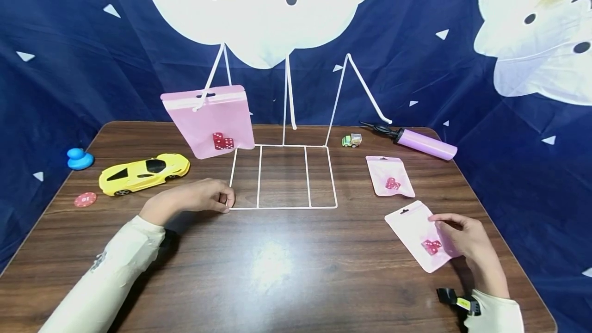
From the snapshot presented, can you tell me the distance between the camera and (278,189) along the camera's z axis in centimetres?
53.4

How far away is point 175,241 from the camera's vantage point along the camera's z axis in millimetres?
433

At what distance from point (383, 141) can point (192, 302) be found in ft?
2.115

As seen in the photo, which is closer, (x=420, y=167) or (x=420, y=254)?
(x=420, y=254)

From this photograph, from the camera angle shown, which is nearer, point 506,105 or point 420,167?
point 506,105

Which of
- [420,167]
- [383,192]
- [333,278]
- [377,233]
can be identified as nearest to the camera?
[333,278]

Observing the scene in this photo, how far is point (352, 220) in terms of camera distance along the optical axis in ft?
1.658

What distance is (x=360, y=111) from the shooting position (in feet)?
2.163

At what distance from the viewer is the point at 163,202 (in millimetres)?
360

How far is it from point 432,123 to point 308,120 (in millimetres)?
418

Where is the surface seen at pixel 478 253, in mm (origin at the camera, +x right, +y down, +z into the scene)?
(315, 174, 391)

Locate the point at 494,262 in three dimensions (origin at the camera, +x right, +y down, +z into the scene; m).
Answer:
(0.333, 0.187, 0.380)

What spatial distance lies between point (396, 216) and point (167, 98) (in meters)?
0.514

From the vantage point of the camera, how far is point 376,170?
594mm

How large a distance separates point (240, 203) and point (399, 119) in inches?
22.36

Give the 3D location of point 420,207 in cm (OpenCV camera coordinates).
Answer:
(28.0, 11.1, 52.0)

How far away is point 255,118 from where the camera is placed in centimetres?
65.1

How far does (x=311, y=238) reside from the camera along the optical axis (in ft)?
1.545

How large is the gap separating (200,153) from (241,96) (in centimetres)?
13.7

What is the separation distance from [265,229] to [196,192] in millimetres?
169

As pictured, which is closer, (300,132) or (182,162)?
(182,162)

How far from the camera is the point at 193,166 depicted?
559 mm

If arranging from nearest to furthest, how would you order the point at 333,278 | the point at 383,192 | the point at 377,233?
the point at 333,278, the point at 377,233, the point at 383,192
